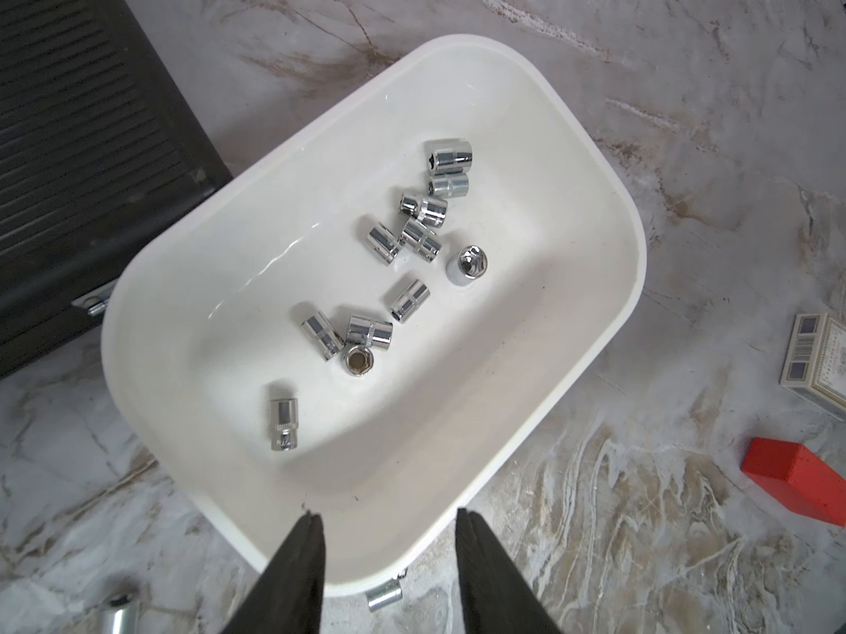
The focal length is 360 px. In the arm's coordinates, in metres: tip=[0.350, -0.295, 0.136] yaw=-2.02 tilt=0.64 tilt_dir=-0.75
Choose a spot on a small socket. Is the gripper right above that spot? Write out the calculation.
Small socket: at (414, 296)
Going straight down, the gripper lands at: (350, 449)
Gap right in the image ≈ 0.037 m
Gap up in the image ≈ 0.085 m
Image right, in the arm's axes = (cos(yaw), sin(yaw)) = (cos(-2.02), sin(-2.02)) = (-0.434, -0.901)
Image up, in the arm's axes = (-sin(yaw), cos(yaw)) = (0.901, -0.434)
Move = gap right × image right + gap up × image up = 0.037 × (-0.434, -0.901) + 0.085 × (0.901, -0.434) = (0.061, -0.070) m
New position = tip + move = (0.350, -0.295) + (0.061, -0.070) = (0.411, -0.365) m
Length of the move = √(0.061² + (-0.070)²) = 0.093 m
Lined up (within 0.02 m)? 0.093 ≥ 0.02, so no
